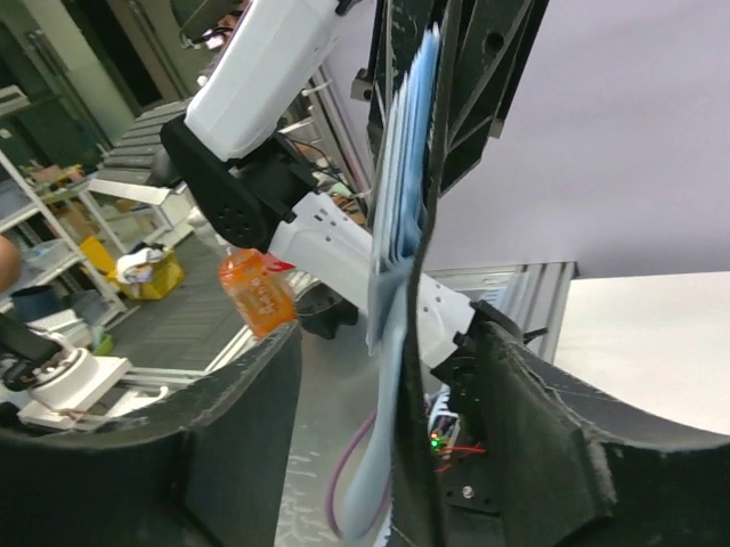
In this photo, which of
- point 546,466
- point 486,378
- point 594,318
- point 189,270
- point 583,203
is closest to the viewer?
point 546,466

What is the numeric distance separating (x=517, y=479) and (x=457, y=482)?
42.6 centimetres

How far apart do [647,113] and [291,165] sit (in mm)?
421

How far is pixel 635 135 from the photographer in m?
0.579

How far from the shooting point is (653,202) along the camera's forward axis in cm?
61.5

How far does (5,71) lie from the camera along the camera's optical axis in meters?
4.096

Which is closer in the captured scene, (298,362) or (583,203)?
(298,362)

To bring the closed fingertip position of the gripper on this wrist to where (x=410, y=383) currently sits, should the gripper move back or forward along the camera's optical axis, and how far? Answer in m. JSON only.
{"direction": "back", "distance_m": 0.020}

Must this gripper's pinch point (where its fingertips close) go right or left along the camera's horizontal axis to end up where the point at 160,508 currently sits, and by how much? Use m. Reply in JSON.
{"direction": "left", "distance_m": 0.033}

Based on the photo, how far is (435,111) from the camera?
12.4 centimetres

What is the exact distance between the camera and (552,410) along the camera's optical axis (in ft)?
0.263

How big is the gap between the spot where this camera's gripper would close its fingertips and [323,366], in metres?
0.619

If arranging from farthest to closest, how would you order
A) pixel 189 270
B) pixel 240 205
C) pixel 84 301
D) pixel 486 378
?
pixel 189 270
pixel 84 301
pixel 240 205
pixel 486 378

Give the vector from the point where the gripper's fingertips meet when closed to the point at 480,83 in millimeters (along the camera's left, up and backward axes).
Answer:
(-40, 94, -46)

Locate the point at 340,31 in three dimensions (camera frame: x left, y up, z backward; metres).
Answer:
(0.016, 0.165, -0.336)

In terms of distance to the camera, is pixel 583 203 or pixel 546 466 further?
pixel 583 203

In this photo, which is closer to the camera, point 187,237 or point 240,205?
point 240,205

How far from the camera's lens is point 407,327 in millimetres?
133

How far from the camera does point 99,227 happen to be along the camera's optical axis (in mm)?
4093

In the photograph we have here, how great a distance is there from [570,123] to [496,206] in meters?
0.162

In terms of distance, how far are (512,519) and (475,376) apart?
342 mm

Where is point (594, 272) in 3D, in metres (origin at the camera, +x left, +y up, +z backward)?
(-0.343, 0.001, -0.713)

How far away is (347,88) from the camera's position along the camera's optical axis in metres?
0.711

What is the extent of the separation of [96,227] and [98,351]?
5.184 feet

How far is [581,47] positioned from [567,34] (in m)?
0.021

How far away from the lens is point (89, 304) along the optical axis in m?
3.263

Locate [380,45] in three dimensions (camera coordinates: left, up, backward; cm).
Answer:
(-0.7, 10.6, -22.8)
